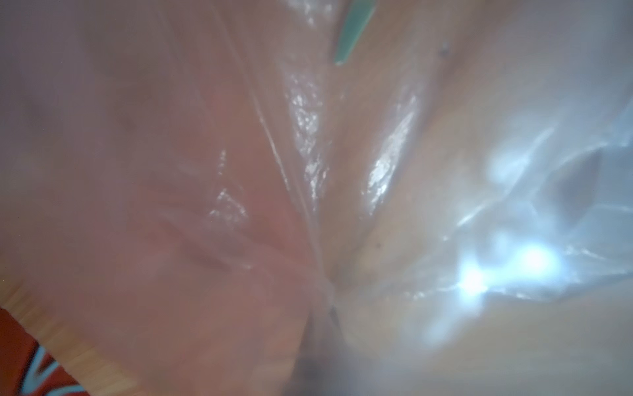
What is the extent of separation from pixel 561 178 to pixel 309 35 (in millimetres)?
93

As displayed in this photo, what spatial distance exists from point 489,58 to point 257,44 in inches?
2.89

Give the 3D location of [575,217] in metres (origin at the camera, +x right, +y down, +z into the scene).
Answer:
(0.087, 0.008, 0.075)

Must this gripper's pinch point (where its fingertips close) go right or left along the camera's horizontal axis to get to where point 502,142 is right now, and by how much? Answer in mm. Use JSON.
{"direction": "right", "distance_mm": 59}

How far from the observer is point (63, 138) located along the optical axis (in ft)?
0.343

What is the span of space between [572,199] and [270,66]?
0.360ft

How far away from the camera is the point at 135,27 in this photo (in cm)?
8.4

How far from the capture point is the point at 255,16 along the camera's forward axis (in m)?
0.072

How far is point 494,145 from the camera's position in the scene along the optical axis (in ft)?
0.238

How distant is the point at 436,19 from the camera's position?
6.6cm

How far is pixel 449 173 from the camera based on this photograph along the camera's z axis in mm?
78

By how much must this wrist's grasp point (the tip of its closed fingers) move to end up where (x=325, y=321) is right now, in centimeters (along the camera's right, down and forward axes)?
(0.2, 1.1, 1.6)

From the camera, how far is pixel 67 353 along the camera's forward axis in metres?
0.152

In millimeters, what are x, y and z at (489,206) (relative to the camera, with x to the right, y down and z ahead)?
(61, 5, 79)

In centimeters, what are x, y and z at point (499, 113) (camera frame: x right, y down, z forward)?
(5.6, -2.3, 7.0)

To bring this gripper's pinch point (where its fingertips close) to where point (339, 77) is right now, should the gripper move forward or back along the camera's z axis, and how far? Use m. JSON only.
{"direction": "back", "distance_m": 0.021}

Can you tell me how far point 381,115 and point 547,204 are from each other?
0.064 metres

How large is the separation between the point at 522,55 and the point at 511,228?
53mm

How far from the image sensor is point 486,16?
6.4 centimetres

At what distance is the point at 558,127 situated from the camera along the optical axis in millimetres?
68

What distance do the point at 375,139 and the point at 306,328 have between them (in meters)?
0.089

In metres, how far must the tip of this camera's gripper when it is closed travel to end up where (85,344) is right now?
0.170
